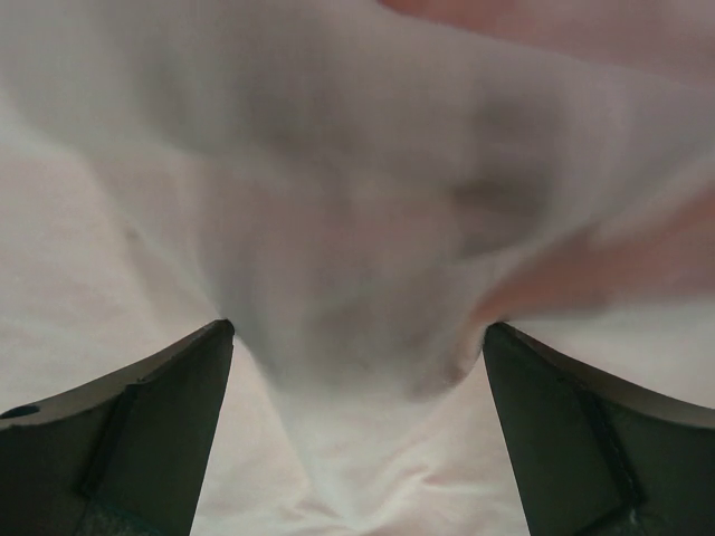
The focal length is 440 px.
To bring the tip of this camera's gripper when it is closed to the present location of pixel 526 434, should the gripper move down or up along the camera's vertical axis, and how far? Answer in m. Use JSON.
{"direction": "down", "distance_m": 0.022}

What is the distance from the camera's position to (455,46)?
0.104 meters

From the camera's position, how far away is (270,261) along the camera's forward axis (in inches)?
5.52

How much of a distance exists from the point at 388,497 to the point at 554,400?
15.4 cm

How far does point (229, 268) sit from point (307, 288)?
0.026 m

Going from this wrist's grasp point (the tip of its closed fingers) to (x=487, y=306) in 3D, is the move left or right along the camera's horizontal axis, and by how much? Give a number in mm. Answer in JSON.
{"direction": "right", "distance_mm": 44}

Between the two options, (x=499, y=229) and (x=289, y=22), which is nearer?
(x=289, y=22)

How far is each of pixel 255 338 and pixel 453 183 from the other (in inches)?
3.51

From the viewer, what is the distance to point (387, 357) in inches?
6.31

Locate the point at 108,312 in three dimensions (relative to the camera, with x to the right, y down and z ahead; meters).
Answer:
(-0.092, 0.014, 0.158)

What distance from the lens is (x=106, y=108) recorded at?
0.379 feet

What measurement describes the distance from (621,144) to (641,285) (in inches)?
1.99

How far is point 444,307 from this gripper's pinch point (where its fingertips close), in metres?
0.030

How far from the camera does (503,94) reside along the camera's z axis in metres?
0.109

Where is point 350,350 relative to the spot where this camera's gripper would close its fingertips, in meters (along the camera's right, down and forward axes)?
(-0.003, 0.009, 0.010)

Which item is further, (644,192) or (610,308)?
(610,308)

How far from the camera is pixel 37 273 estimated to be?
149 mm

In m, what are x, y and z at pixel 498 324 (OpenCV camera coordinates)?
(0.044, 0.016, 0.140)

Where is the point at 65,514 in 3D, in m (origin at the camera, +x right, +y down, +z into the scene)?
(-0.046, 0.037, 0.067)

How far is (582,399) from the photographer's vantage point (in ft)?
0.272

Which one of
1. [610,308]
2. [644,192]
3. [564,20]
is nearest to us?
[564,20]

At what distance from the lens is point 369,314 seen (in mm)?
149

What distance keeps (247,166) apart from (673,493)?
11.6 cm

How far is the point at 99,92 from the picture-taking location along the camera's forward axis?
11.3 cm

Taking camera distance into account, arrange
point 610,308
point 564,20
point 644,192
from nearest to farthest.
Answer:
point 564,20, point 644,192, point 610,308
